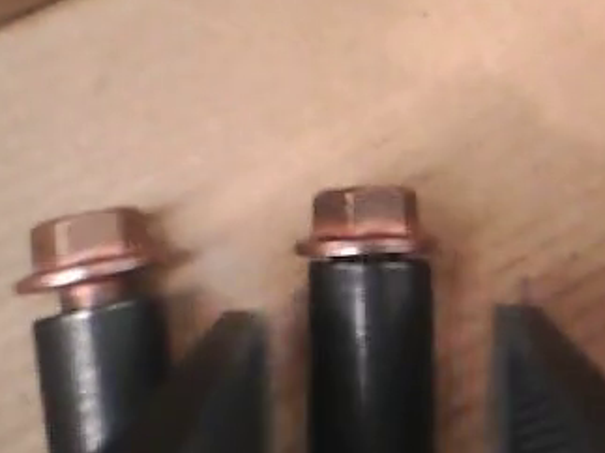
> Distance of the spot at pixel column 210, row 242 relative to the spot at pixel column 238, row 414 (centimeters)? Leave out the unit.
4.3
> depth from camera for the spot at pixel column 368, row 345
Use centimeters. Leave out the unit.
11.2
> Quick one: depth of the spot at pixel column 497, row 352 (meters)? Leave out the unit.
0.101
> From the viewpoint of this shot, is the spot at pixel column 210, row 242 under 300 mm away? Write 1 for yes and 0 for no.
1
